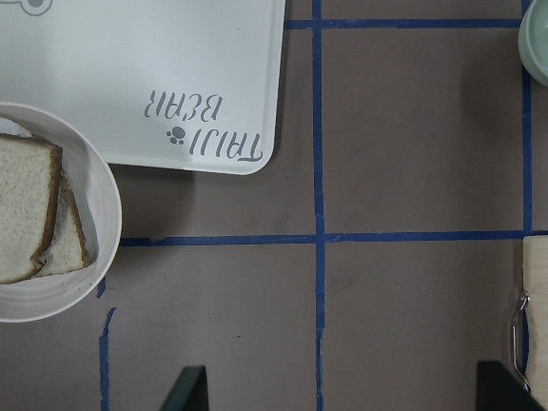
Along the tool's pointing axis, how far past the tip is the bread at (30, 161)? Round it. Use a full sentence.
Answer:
The fingertips would draw even with the bread at (30, 161) after a forward move of 25 centimeters.
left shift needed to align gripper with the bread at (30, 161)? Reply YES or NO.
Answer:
YES
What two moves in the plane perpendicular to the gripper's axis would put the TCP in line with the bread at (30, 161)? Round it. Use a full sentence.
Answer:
In the gripper's own frame, pointing the fingers straight at the bread at (30, 161) calls for a shift of 26 centimeters left and 8 centimeters up.
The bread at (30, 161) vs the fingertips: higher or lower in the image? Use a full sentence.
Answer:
The bread at (30, 161) is higher in the image.
